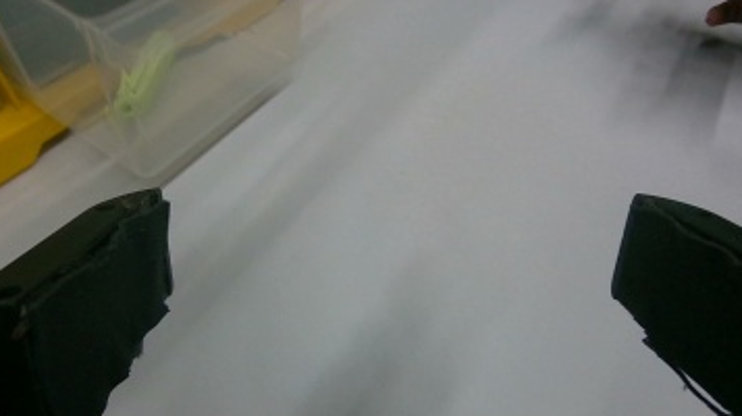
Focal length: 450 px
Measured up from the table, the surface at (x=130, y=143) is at 4.7 centimeters.
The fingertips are 9.6 centimeters off the table.
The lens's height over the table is 18.8 centimeters.
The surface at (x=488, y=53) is 0.0 centimeters above the table.
